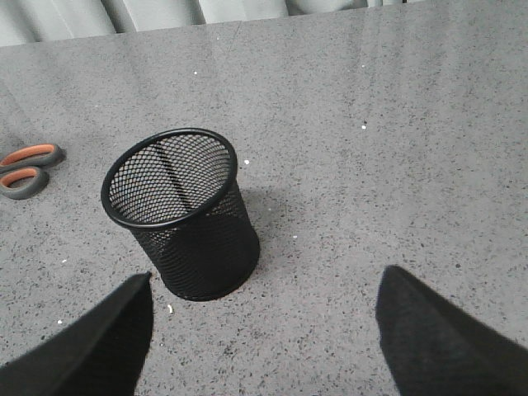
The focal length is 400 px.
<question>How far away does the scissors located at 22,164 sit from the point where this was shot? I need it in mm.</question>
<answer>Depth: 446 mm.</answer>
<question>Could you tell me how far to the left or right the scissors located at 22,164 is from the fingers? I need it in mm.</question>
<answer>Best guess: 264 mm left.</answer>
